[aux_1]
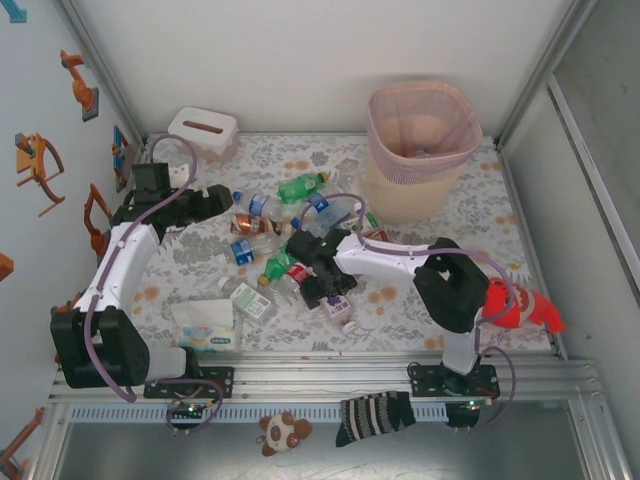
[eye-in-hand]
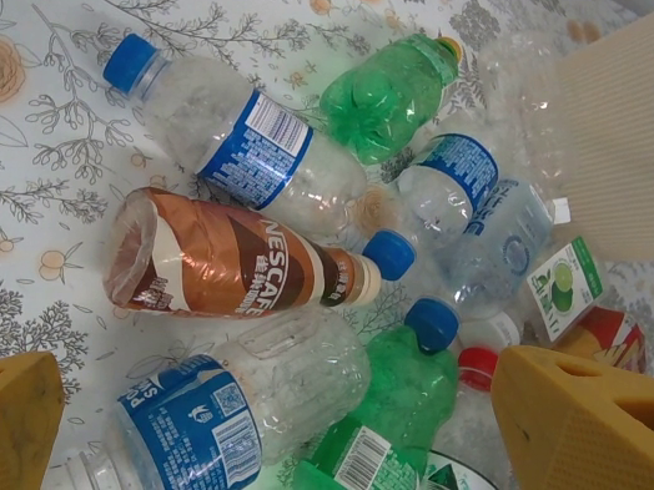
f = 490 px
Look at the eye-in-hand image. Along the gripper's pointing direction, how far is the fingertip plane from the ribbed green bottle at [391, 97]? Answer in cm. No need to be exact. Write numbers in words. Twenty-two centimetres
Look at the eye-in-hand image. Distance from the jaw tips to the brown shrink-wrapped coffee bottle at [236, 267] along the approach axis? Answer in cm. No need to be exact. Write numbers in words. Twelve centimetres
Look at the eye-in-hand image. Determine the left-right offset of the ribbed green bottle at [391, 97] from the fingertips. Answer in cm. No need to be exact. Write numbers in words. Right seven centimetres
